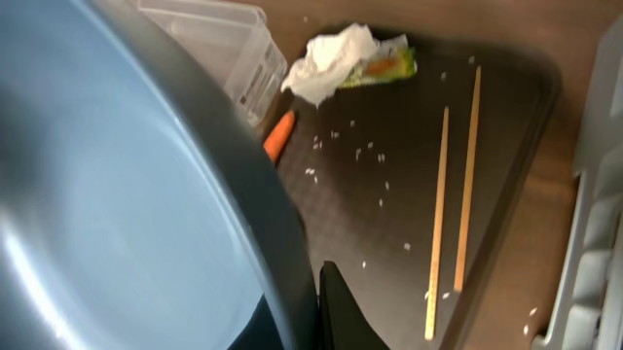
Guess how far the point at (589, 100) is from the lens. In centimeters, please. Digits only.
30.2

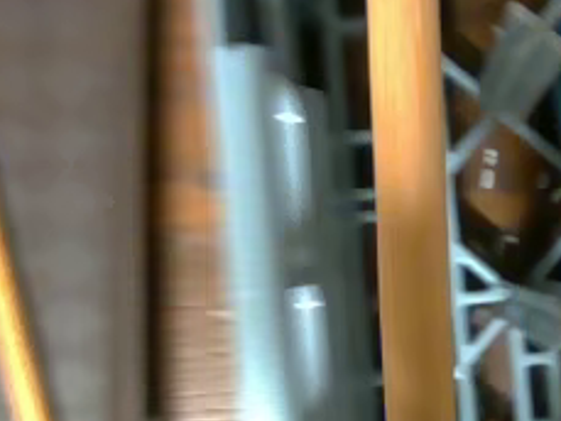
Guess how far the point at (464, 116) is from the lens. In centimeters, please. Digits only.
21.9

